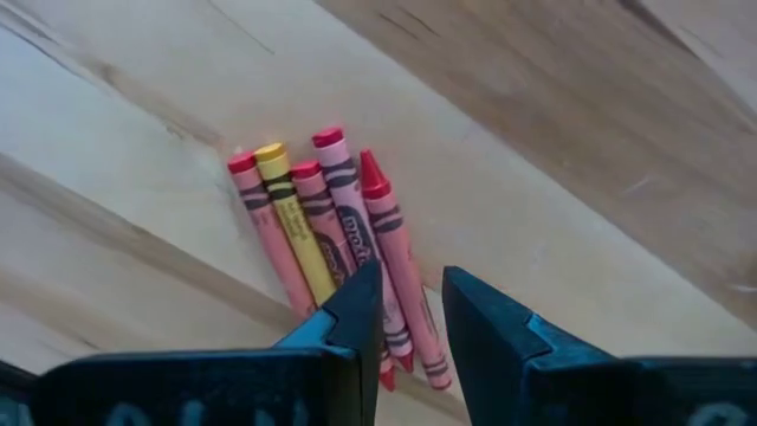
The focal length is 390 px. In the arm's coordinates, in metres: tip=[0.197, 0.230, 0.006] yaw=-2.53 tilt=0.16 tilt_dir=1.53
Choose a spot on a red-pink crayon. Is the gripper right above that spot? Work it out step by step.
Red-pink crayon: at (387, 223)
Spot straight below the gripper: (423, 250)
Error right in the image ≈ -0.012 m
Error up in the image ≈ 0.013 m
Image right, in the arm's axes = (cos(yaw), sin(yaw)) = (cos(-2.53), sin(-2.53)) = (-0.819, -0.574)
Image up, in the arm's axes = (-sin(yaw), cos(yaw)) = (0.574, -0.819)
Move = error right × image right + error up × image up = -0.012 × (-0.819, -0.574) + 0.013 × (0.574, -0.819) = (0.017, -0.004) m
New position = tip + move = (0.197, 0.230) + (0.017, -0.004) = (0.214, 0.226) m
Length of the move = √(0.017² + (-0.004)²) = 0.017 m
Lined up (within 0.02 m)? 0.017 < 0.02, so yes
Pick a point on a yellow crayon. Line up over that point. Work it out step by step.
Yellow crayon: at (272, 157)
Spot straight below the gripper: (423, 250)
Error right in the image ≈ -0.042 m
Error up in the image ≈ 0.032 m
Image right, in the arm's axes = (cos(yaw), sin(yaw)) = (cos(-2.53), sin(-2.53)) = (-0.819, -0.574)
Image up, in the arm's axes = (-sin(yaw), cos(yaw)) = (0.574, -0.819)
Move = error right × image right + error up × image up = -0.042 × (-0.819, -0.574) + 0.032 × (0.574, -0.819) = (0.053, -0.002) m
New position = tip + move = (0.197, 0.230) + (0.053, -0.002) = (0.250, 0.228) m
Length of the move = √(0.053² + (-0.002)²) = 0.053 m
Lined up already (within 0.02 m)? 0.053 ≥ 0.02, so no
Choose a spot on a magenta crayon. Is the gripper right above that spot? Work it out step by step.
Magenta crayon: at (337, 165)
Spot straight below the gripper: (423, 250)
Error right in the image ≈ -0.025 m
Error up in the image ≈ 0.031 m
Image right, in the arm's axes = (cos(yaw), sin(yaw)) = (cos(-2.53), sin(-2.53)) = (-0.819, -0.574)
Image up, in the arm's axes = (-sin(yaw), cos(yaw)) = (0.574, -0.819)
Move = error right × image right + error up × image up = -0.025 × (-0.819, -0.574) + 0.031 × (0.574, -0.819) = (0.038, -0.011) m
New position = tip + move = (0.197, 0.230) + (0.038, -0.011) = (0.235, 0.219) m
Length of the move = √(0.038² + (-0.011)²) = 0.040 m
Lined up (within 0.02 m)? 0.040 ≥ 0.02, so no
